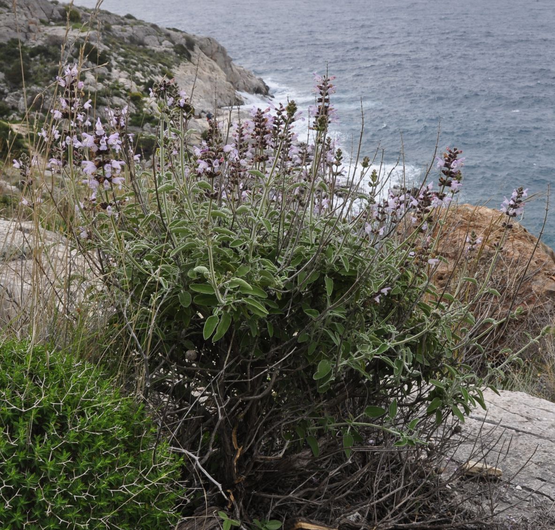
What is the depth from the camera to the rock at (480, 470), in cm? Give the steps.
Opposite edges: (462, 467), (502, 473)
Physical span across the line of sight ≈ 21.8 cm
Span in the image = √((502 − 462)² + (473 − 467)²) = 40 px
Focal length ≈ 560 px
Distance = focal length × physical span ÷ span in the image = 560 × 21.8 ÷ 40 = 305.2 cm
